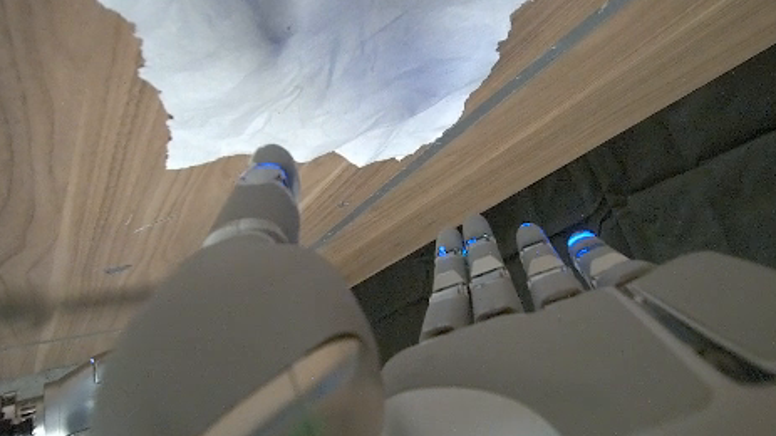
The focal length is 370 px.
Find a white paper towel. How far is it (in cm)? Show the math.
Position in the image: (312, 39)
Edge pixels: (136, 35), (506, 35)
Apparent size = 506 − 136 = 370 px
Real size ≈ 19.9 cm
Depth = focal length × real size / apparent size = 370 × 19.9 / 370 = 19.9 cm
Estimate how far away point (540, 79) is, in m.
0.30
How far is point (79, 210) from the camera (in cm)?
26.4
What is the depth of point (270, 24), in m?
0.18
